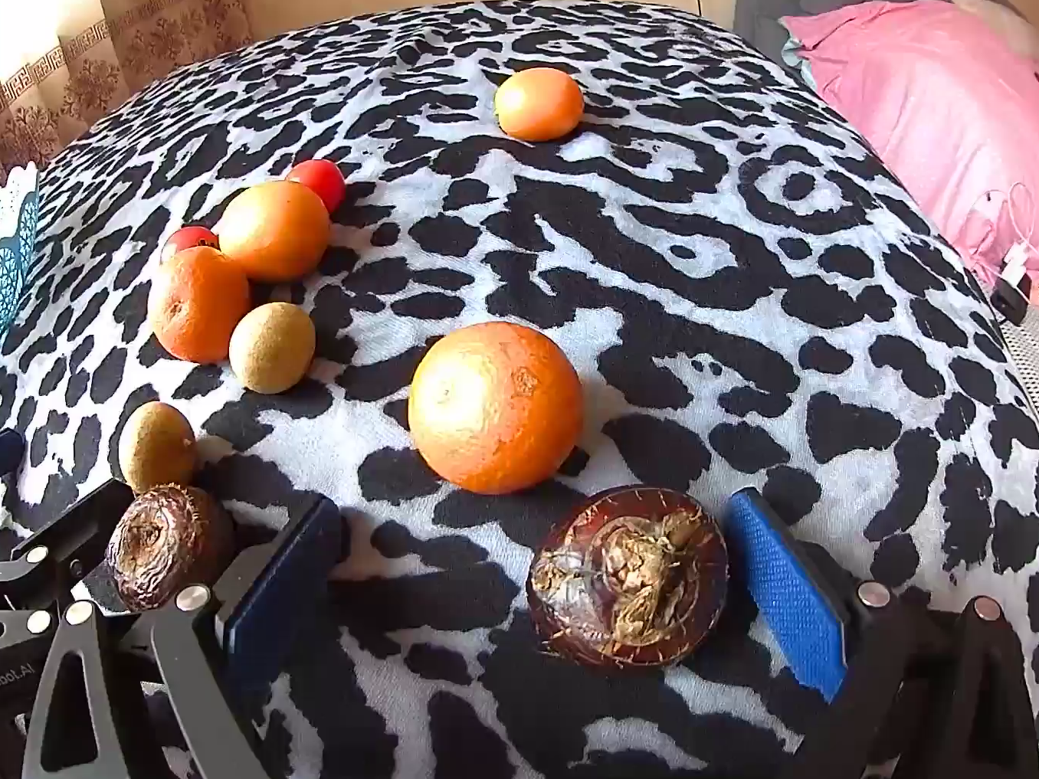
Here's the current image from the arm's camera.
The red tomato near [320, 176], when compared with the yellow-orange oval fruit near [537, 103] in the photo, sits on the left.
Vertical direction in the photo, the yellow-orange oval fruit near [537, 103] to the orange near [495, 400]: down.
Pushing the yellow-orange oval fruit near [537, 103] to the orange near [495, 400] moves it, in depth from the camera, closer
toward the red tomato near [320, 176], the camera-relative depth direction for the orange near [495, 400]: farther
